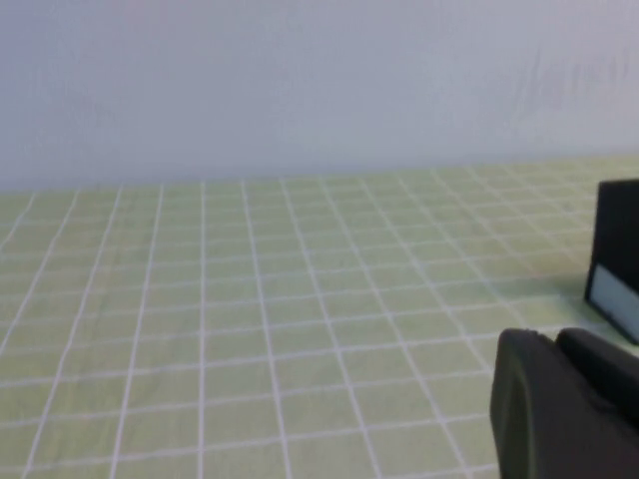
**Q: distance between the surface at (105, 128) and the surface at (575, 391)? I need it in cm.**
Just about 77.5 centimetres.

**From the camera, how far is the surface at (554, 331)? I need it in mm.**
514 millimetres from the camera.

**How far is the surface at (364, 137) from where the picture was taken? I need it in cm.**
That's 82.5 centimetres.

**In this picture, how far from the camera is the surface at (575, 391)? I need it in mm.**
The surface at (575, 391) sits about 84 millimetres away.

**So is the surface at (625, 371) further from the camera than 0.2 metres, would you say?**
No.

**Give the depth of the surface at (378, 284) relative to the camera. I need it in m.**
Maybe 0.592 metres.

